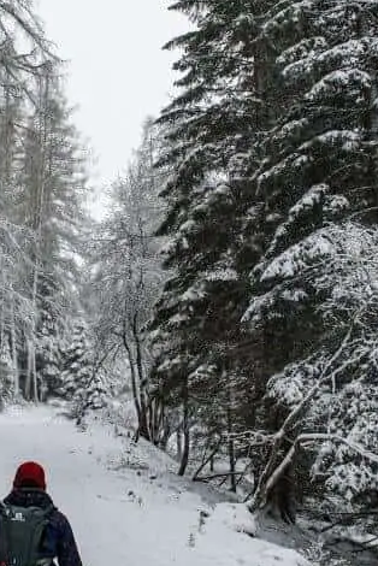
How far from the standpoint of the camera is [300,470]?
1280 centimetres

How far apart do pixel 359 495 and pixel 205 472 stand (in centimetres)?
1476

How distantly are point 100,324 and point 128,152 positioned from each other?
9.97 metres

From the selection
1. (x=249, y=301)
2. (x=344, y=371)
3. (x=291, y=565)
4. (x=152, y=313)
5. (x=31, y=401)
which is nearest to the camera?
(x=291, y=565)

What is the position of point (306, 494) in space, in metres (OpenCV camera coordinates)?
(2.48, 4.60, 13.00)

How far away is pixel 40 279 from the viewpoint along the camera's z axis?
30832 mm

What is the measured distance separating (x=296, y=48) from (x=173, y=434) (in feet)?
75.0

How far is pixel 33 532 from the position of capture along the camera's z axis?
3852 millimetres

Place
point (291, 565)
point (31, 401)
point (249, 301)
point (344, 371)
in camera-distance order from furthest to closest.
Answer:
1. point (31, 401)
2. point (249, 301)
3. point (344, 371)
4. point (291, 565)

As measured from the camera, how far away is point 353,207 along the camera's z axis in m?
11.8

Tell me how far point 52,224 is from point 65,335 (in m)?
7.52

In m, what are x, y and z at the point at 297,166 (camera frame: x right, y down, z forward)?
(2.17, -2.40, 11.94)

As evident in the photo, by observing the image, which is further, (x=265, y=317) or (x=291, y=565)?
(x=265, y=317)

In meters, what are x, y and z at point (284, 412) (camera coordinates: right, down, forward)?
(1.99, 2.78, 12.72)

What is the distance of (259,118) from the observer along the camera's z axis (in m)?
14.2

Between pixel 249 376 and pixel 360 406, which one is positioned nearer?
pixel 360 406

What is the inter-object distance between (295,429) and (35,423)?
47.9ft

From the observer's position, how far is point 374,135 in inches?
444

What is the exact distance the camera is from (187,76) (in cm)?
1502

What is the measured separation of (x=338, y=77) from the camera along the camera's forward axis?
10690 millimetres

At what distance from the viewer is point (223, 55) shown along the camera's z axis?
14.6m

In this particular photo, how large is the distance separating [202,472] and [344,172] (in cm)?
1633

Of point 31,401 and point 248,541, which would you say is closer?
point 248,541
